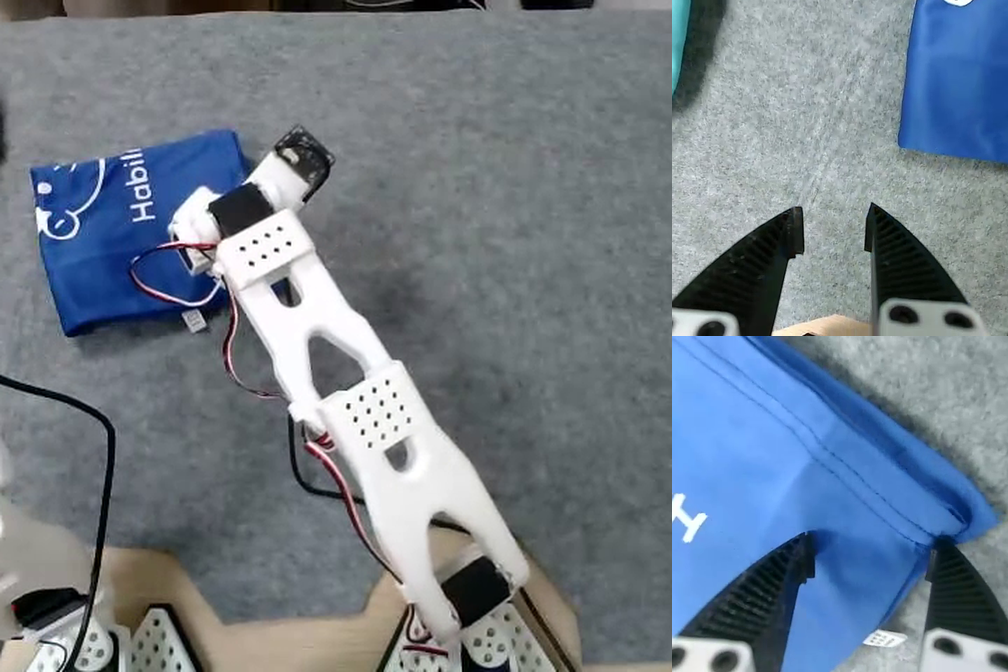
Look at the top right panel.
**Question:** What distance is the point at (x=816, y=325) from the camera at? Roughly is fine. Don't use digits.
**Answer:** eleven inches

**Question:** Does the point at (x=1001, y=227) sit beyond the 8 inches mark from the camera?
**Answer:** yes

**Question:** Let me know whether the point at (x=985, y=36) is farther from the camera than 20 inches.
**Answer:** no

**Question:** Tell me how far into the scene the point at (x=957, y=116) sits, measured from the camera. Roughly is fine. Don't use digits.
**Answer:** nine inches

